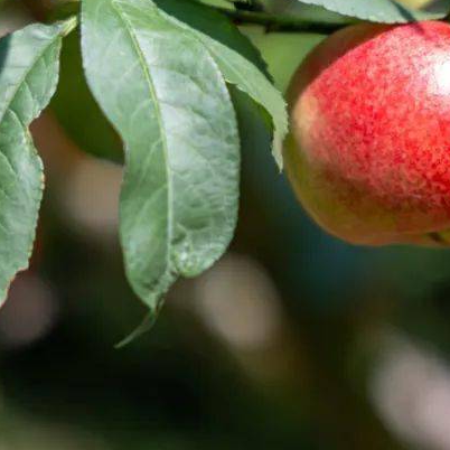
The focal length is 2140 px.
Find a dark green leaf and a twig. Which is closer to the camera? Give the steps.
Dark green leaf: pixel (162, 134), depth ≈ 44.9 cm
Twig: pixel (280, 21), depth ≈ 50.8 cm
Comparison: 44.9 < 50.8
Closer to the camera: dark green leaf
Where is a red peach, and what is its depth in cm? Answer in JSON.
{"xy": [418, 136], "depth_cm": 48.5}
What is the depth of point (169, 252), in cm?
44.8
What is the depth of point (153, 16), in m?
0.467
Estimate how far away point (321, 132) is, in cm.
49.3
